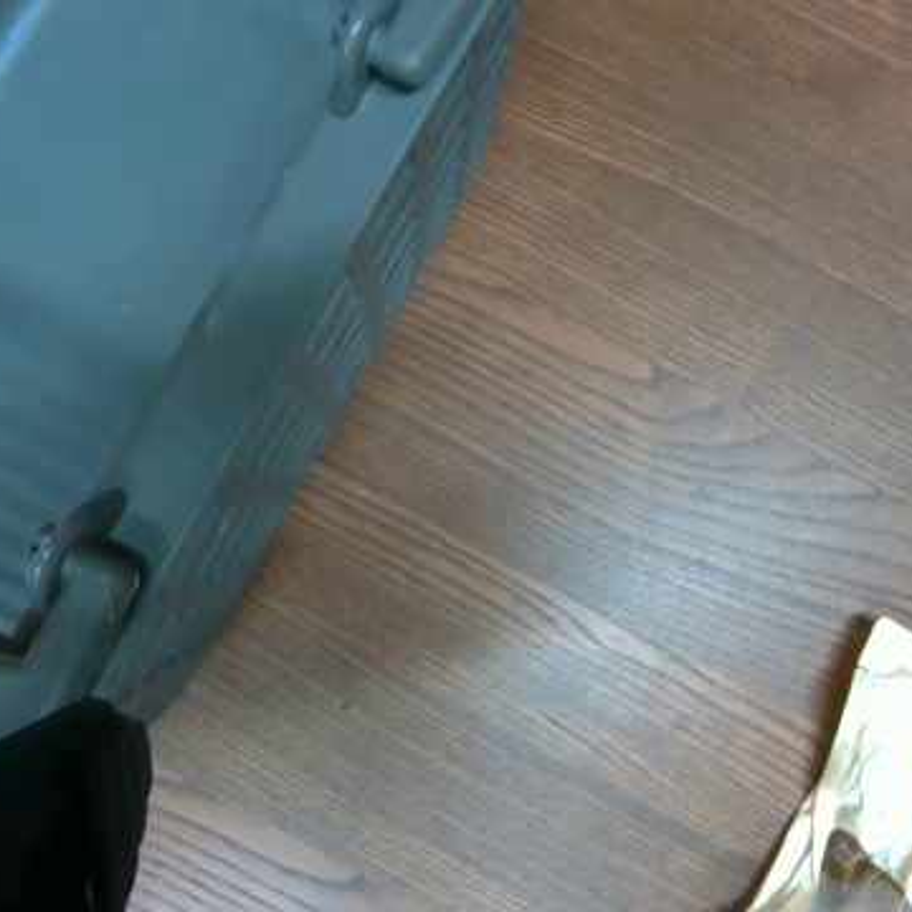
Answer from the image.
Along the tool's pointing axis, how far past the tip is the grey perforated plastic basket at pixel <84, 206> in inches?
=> 13.5
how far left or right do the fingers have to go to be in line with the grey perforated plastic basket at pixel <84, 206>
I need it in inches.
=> left 8.6
